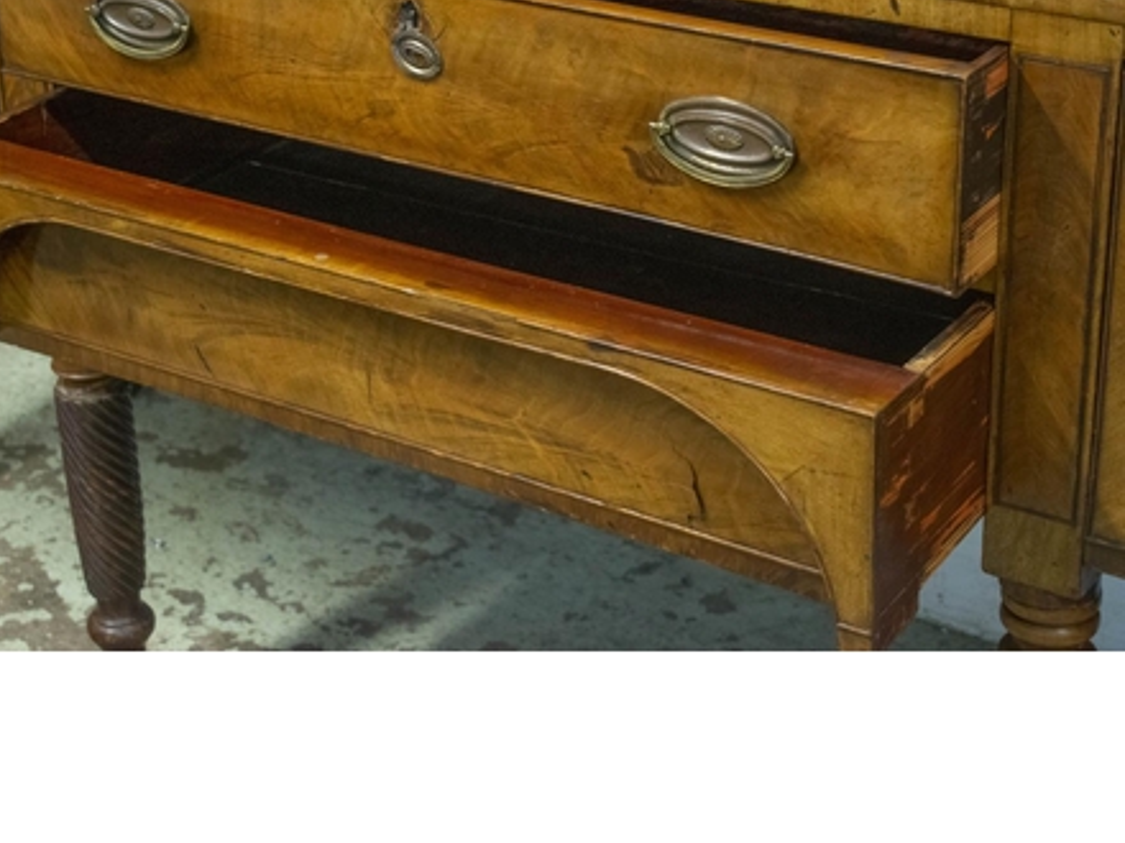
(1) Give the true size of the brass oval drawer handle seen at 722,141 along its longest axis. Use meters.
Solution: approx. 0.09 meters
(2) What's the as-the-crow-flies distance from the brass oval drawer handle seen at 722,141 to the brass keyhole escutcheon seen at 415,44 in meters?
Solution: approx. 0.22 meters
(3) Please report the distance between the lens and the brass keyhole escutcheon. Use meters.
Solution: approx. 2.31 meters
